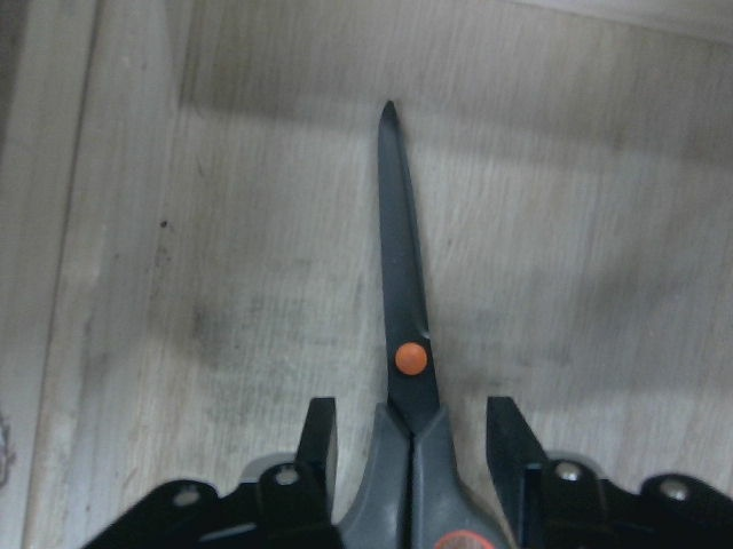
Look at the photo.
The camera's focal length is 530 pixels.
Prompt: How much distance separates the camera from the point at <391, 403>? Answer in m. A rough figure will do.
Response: Roughly 0.16 metres

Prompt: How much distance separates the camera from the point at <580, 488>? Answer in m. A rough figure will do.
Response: Roughly 0.11 metres

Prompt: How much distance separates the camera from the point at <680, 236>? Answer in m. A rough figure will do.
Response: Roughly 0.17 metres

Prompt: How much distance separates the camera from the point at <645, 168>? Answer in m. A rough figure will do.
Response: Roughly 0.16 metres

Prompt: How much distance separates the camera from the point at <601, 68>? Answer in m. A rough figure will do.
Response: Roughly 0.16 metres

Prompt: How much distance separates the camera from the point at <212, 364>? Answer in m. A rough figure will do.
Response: Roughly 0.16 metres

